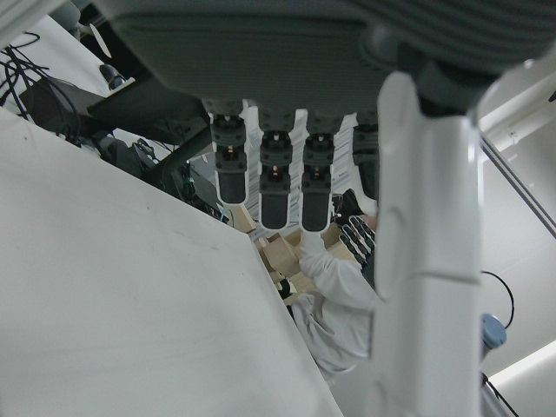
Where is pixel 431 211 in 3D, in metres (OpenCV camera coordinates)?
(0.026, 0.001, 0.069)

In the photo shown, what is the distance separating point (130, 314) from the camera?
0.591 metres

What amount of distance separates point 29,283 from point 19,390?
0.124m

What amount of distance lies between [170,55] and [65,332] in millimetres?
472

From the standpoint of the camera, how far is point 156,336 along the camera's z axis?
621mm

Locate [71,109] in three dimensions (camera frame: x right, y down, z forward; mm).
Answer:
(-418, -195, 806)

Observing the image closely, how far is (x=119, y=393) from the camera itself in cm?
48.1

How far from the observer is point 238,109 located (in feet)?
0.552

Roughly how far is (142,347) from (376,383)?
569 millimetres

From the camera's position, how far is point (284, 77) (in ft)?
0.279

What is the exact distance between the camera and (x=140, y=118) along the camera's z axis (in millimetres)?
932

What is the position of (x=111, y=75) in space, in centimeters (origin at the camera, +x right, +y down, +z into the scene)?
(-57.1, -44.8, 136.5)

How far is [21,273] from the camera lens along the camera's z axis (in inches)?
17.59

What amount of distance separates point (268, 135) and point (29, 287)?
1.291ft

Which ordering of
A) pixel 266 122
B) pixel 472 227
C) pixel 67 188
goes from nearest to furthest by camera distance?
1. pixel 472 227
2. pixel 266 122
3. pixel 67 188

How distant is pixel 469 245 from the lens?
68 millimetres

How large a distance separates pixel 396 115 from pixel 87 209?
0.655 metres

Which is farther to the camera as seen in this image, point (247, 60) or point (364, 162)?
point (364, 162)

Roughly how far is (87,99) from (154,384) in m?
0.662

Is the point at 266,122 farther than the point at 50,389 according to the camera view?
No

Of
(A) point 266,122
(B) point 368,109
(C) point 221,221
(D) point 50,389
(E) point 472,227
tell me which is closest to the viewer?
(E) point 472,227

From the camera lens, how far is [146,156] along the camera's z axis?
118.4 cm

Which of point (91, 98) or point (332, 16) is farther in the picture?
point (91, 98)
